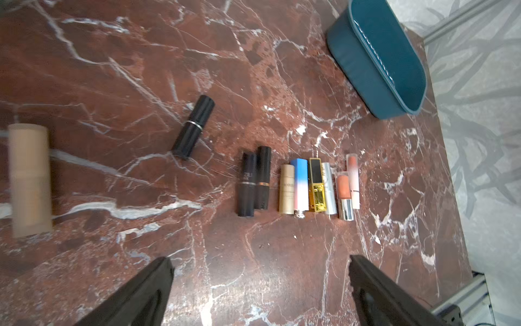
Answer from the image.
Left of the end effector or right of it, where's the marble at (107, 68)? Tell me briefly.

Easy: left.

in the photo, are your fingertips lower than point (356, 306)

No.

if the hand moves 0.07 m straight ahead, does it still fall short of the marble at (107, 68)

Yes.

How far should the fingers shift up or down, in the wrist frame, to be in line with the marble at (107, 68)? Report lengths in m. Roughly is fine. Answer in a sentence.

That's 0.08 m up, gripper frame.

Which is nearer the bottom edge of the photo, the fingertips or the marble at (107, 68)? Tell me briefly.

The fingertips are closer to the bottom edge than the marble at (107, 68).

